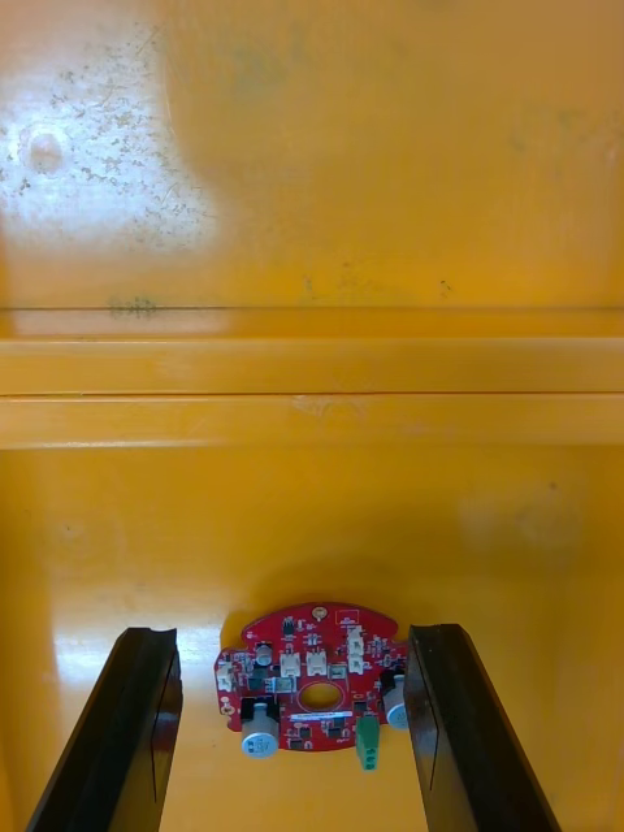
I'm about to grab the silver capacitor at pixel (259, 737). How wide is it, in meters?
0.015 meters
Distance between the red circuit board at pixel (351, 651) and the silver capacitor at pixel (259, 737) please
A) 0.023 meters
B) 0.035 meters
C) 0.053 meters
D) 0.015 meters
C
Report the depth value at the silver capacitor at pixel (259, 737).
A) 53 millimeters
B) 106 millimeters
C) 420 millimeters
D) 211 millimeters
D
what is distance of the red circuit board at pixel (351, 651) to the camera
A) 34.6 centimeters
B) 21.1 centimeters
B
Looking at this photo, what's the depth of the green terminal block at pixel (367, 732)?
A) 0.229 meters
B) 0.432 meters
A
